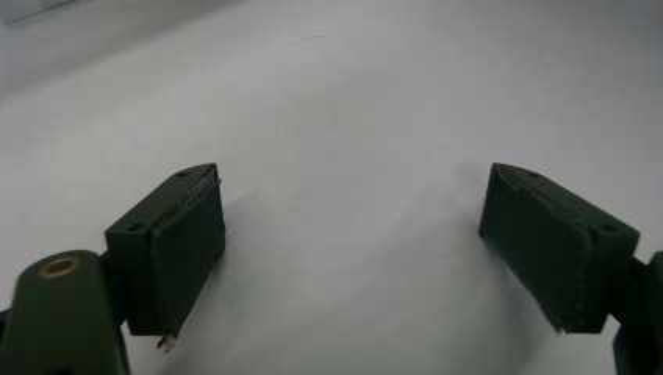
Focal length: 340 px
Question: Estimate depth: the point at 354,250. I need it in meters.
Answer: approximately 0.103 meters

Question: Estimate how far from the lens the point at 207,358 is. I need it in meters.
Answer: approximately 0.090 meters

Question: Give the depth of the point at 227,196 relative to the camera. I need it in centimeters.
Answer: approximately 11.1 centimeters

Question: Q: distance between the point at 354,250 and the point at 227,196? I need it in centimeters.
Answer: approximately 4.5 centimeters

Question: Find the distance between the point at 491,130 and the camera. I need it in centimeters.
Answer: approximately 12.2 centimeters

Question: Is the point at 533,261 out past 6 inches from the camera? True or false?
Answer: false

